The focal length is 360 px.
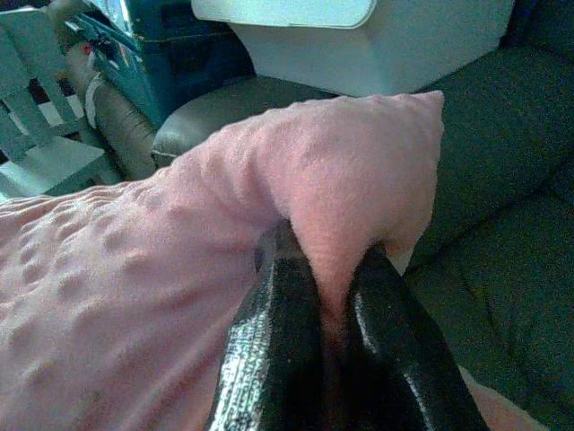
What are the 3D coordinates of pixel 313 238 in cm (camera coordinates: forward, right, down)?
(7.3, 0.5, 0.5)

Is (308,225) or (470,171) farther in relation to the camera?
(470,171)

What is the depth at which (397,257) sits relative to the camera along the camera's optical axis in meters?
0.096

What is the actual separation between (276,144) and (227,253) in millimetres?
36

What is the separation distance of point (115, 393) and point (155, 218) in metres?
0.052

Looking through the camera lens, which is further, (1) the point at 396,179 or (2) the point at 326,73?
(2) the point at 326,73

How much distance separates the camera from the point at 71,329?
0.316 feet

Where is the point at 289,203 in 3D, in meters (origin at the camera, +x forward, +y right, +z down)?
(0.087, 0.000, -0.002)

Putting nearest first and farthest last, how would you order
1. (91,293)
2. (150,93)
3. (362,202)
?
(362,202), (91,293), (150,93)

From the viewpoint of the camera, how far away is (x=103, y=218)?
0.436ft

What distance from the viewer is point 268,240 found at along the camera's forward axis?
0.082 metres

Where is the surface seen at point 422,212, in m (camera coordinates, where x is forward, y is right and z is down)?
(0.097, 0.035, 0.000)

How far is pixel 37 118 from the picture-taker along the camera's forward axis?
1.179m

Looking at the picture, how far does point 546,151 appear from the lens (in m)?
0.523

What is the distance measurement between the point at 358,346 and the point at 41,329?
90mm

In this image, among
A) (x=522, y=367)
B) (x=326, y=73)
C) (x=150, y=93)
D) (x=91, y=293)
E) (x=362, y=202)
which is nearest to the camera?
(x=362, y=202)

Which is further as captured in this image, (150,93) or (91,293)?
(150,93)

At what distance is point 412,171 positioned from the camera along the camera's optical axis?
0.090 metres

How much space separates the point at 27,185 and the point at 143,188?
1.131 meters

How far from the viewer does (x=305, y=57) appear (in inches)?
20.47

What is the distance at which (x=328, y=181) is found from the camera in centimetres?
7.7

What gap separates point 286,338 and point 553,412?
42.4cm

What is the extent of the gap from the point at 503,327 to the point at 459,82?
0.333 m
